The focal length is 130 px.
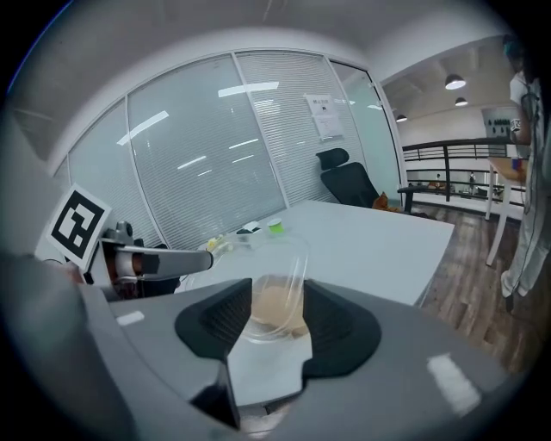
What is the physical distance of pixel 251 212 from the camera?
104.4 centimetres

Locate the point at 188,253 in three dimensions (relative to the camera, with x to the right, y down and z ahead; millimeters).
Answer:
(-101, 41, 128)

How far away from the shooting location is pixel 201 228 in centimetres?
95.3

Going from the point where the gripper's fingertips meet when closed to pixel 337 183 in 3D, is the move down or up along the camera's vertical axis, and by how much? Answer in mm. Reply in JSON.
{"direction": "up", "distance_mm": 323}

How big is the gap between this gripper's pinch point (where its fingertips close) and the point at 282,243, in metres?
0.452

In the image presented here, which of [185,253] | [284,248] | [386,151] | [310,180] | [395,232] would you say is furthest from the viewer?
[386,151]

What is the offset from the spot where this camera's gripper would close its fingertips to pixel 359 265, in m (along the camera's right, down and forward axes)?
(0.212, 0.068, 0.181)

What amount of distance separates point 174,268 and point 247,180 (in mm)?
951

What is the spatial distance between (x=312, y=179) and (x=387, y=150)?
146.1cm

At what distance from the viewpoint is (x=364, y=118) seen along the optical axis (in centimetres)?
121.9

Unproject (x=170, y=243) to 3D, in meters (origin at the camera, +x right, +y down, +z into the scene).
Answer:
(-0.896, 0.215, 0.899)

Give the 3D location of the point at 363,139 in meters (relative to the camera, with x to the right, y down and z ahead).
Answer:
(1.014, -0.932, 1.241)

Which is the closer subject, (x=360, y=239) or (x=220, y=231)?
(x=360, y=239)

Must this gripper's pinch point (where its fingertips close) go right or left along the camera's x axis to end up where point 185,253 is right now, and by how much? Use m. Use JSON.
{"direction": "left", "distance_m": 0.096}

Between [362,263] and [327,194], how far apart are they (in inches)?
40.00

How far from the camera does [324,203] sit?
34.45 inches

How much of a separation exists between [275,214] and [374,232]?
757 millimetres

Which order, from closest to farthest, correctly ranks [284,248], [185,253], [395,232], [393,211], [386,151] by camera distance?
[185,253]
[395,232]
[284,248]
[393,211]
[386,151]

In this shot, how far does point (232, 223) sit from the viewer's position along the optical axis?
1016 millimetres

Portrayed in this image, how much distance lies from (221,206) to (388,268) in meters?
1.033

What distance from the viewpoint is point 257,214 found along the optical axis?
3.484 ft

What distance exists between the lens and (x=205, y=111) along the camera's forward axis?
0.783m

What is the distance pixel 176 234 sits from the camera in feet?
2.969

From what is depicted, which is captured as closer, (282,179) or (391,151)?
(282,179)

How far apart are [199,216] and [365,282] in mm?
1081

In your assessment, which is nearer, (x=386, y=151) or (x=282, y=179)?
(x=282, y=179)

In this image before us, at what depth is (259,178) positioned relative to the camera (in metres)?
1.011
